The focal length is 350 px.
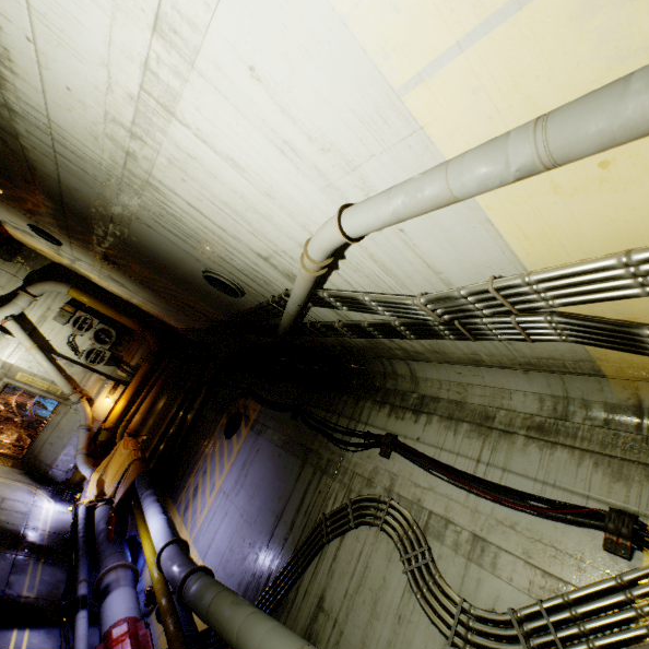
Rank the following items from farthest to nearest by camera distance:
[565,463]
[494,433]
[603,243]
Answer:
1. [494,433]
2. [565,463]
3. [603,243]

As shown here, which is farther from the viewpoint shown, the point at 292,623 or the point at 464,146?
the point at 292,623

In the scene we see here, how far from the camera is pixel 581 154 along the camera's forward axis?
1543mm

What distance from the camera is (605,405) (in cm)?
378

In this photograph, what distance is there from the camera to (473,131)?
195cm

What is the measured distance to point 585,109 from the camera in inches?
57.0

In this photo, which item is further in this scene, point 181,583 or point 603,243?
point 181,583

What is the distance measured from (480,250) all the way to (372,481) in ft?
13.8

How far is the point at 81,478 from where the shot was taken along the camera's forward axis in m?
13.4

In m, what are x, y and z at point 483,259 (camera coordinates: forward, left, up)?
(2.84, -1.28, 0.52)

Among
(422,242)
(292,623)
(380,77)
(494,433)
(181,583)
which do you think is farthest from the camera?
(181,583)

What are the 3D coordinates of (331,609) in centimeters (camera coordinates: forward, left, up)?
(492, -10, -405)

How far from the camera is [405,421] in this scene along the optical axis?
5.73m

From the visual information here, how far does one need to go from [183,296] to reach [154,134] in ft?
20.6

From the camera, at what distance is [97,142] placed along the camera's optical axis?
12.7 feet

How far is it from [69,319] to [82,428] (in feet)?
14.0

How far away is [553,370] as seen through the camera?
3986mm

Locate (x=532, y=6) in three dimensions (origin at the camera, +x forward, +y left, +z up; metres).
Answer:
(1.40, -0.82, 1.26)

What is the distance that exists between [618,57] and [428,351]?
3.96 metres

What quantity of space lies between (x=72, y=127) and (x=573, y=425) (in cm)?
646

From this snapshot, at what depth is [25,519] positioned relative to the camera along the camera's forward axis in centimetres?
984

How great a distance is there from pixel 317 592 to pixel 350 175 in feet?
19.0

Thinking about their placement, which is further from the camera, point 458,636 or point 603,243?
point 458,636
